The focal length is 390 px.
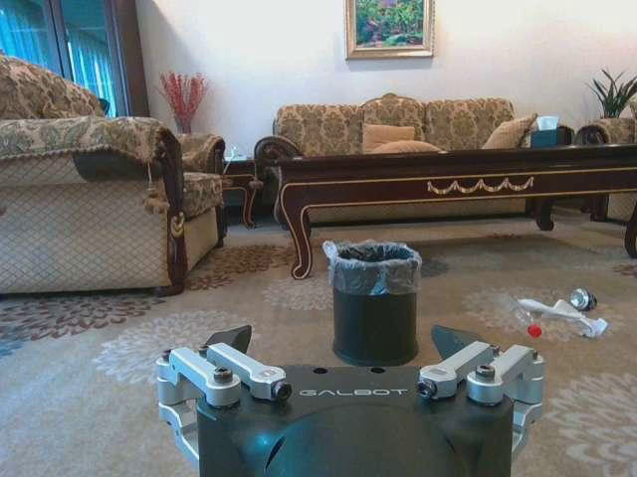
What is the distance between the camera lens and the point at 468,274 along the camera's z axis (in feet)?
5.454

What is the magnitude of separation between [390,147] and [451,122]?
2.945 ft

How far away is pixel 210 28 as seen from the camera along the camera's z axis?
11.299 ft

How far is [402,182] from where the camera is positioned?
163.1cm

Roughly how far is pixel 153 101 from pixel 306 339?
3229mm

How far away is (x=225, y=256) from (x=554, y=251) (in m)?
1.698

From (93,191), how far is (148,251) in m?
0.291

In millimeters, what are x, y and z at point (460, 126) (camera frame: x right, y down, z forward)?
(1203, -1009, 3358)

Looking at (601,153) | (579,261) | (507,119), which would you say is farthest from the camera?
(507,119)

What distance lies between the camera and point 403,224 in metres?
2.922

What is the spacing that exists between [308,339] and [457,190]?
3.104 feet

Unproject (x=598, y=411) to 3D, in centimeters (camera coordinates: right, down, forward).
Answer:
(54.5, 33.0, 76.1)

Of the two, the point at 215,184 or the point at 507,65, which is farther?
the point at 507,65

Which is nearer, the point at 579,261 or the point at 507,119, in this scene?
the point at 579,261

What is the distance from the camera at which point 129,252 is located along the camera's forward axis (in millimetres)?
1467

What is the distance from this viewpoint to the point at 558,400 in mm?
801

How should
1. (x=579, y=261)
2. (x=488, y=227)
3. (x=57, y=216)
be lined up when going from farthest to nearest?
(x=488, y=227), (x=579, y=261), (x=57, y=216)

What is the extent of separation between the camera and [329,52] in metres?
3.523

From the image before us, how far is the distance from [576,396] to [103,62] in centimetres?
373.7

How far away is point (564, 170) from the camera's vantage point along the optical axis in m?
1.649

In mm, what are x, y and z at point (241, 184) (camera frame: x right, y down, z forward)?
(-586, -443, 2913)

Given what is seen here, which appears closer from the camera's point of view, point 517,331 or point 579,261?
point 517,331

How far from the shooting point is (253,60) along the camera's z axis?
3.510 metres
